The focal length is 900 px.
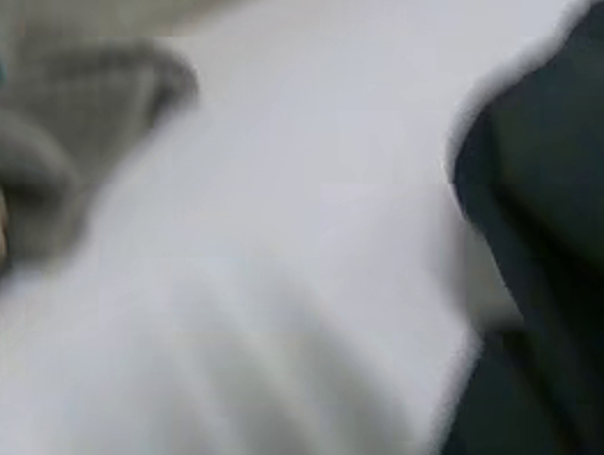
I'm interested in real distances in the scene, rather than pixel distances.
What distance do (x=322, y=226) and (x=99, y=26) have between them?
0.41 m

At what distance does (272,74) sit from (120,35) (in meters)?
0.22

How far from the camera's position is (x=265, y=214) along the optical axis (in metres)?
0.39

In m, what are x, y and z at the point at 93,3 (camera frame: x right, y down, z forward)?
(-0.163, -0.176, 0.698)

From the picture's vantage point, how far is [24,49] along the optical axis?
23.33 inches

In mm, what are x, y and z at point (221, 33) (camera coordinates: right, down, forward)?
(-60, -146, 667)

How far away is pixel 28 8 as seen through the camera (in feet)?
2.24

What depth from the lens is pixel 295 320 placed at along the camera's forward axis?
32.1 centimetres

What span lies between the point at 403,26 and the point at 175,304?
10.01 inches

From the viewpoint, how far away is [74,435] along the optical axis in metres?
0.31

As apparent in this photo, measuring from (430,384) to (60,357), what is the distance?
157mm

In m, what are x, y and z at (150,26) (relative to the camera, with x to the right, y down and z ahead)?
(-0.122, -0.163, 0.720)

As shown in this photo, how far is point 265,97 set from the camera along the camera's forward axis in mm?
512

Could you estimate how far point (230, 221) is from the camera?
0.40 metres

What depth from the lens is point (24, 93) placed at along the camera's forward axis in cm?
48.7

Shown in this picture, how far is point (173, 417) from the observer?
0.994 feet
